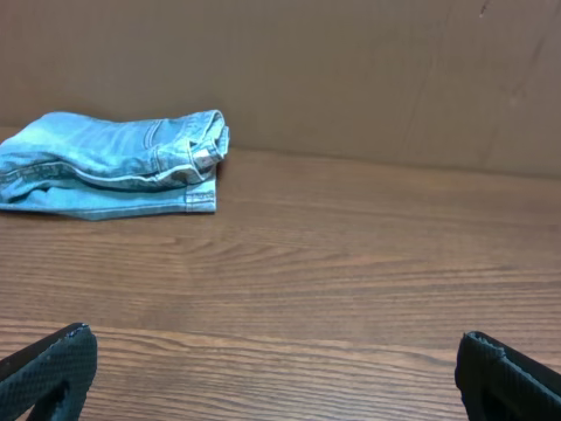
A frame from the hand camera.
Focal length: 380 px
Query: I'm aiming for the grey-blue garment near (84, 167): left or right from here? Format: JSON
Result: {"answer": "left"}
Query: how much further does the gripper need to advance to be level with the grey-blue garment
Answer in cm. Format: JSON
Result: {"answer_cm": 31.8}
